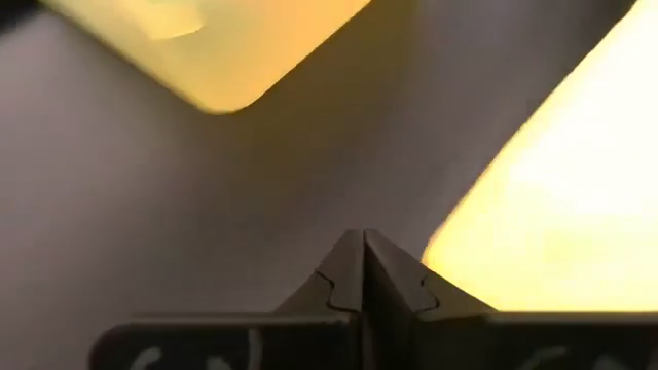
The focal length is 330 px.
Along the viewing direction, how far away is point x=66, y=49? Answer in mm.
=> 209
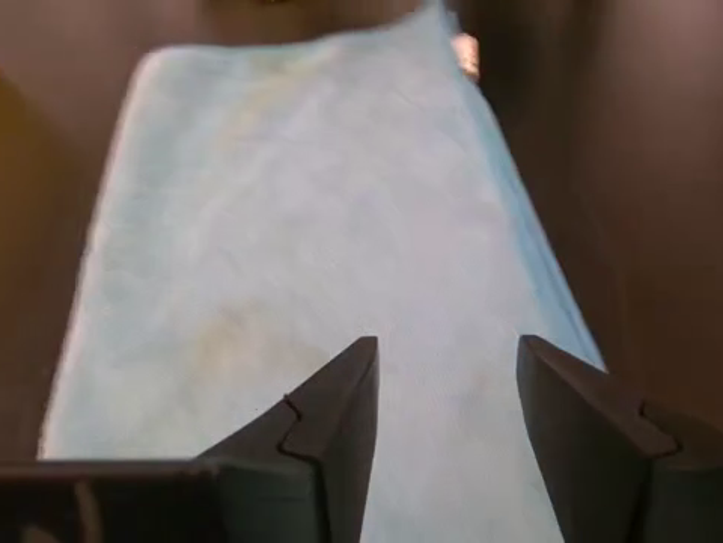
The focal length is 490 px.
Along the viewing direction, how far away is point x=214, y=172? Answer in mm.
=> 271
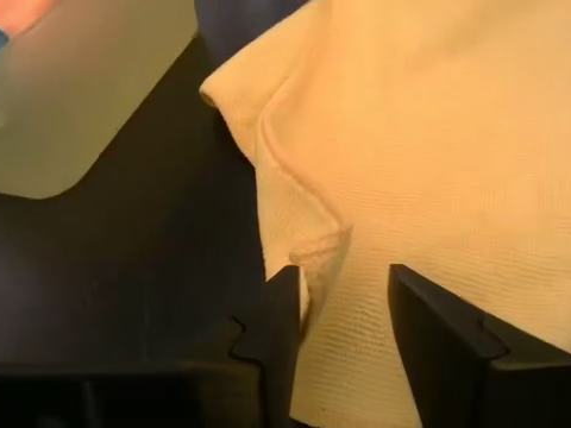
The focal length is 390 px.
Along the viewing direction, how far away is point x=485, y=123? Answer in mm.
=> 169
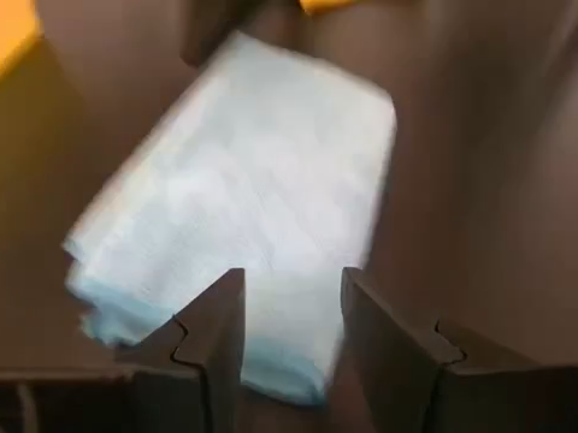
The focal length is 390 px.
Along the viewing direction, how far away is point x=11, y=143? Answer in mm.
=> 206
